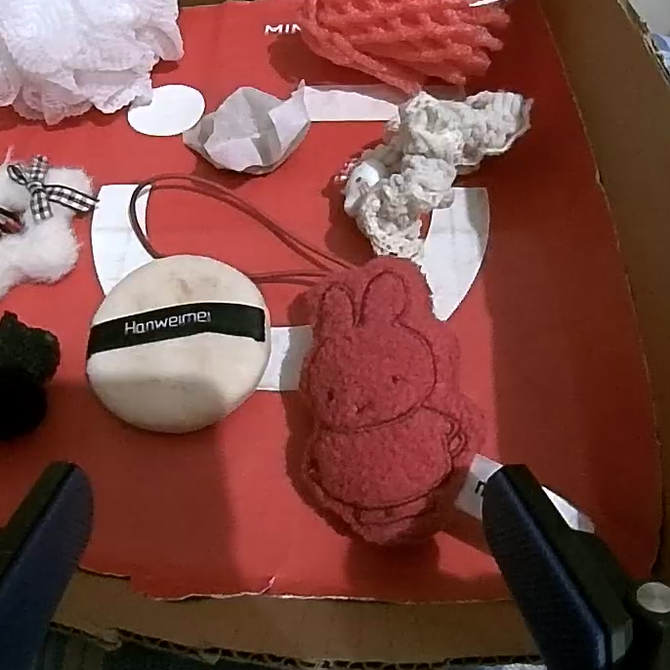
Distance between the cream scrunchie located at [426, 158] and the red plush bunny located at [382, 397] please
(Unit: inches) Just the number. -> 3
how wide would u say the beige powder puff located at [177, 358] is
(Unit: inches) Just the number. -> 2
